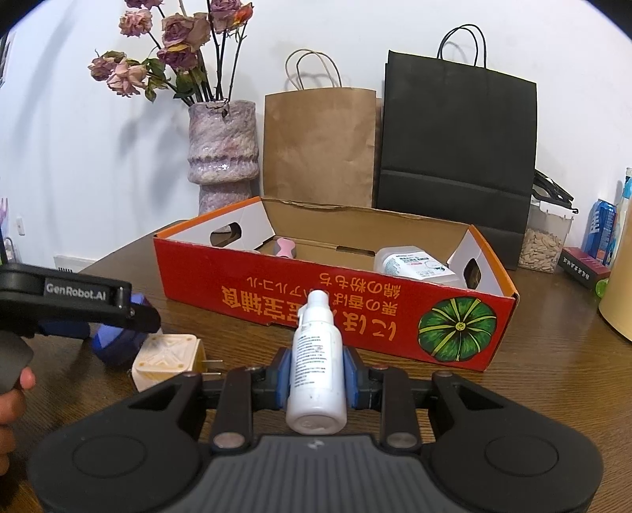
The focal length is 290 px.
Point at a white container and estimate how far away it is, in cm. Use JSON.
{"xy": [316, 401], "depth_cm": 10.6}
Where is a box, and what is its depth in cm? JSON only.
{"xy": [405, 317], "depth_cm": 20.2}
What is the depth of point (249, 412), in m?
0.068
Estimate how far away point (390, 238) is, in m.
0.402
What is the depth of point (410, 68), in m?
0.328
